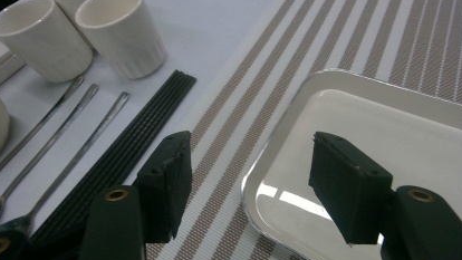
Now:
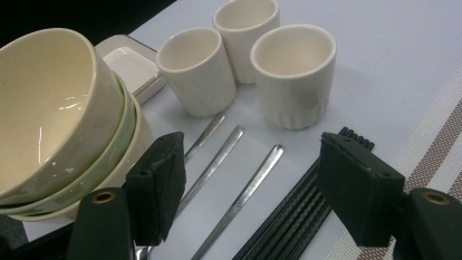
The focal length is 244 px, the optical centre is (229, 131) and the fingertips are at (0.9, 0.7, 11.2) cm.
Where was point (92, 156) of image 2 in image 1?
out of view
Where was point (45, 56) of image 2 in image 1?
out of view
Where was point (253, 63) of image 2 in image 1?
[76, 19]
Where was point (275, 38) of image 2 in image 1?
[99, 0]
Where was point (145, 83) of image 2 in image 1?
out of view
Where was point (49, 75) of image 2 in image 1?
out of view
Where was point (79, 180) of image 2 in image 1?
out of view
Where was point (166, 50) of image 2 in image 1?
[2, 20]
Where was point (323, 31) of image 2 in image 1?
out of view
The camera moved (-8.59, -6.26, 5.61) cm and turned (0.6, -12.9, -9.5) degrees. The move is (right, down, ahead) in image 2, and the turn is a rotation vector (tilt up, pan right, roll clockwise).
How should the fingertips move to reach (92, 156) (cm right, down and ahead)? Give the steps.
Match in image 1: out of view, so can't triangulate
Depth by eye ≈ 14.8 cm
Right of the camera = (x − centre x) × depth / focal length = (92 − 229) × 14.8 / 244 = -8.3 cm
Down from the camera = (y − centre y) × depth / focal length = (156 − 131) × 14.8 / 244 = 1.5 cm
From the fingertips = (right, down, depth) − fingertips = (-8.3, 1.5, 14.8) − (0.9, 0.7, 11.2) = (-9.2, 0.8, 3.6) cm
Between the fingers? no
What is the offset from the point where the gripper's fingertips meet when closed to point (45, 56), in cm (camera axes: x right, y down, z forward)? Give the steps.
Match in image 1: out of view, so can't triangulate
Depth by eye ≈ 18.7 cm
Right of the camera ≈ -14.3 cm
Down from the camera ≈ -5.9 cm
From the fingertips = (right, down, depth) − fingertips = (-14.3, -5.9, 18.7) − (0.9, 0.7, 11.2) = (-15.2, -6.6, 7.5) cm
Between the fingers? no
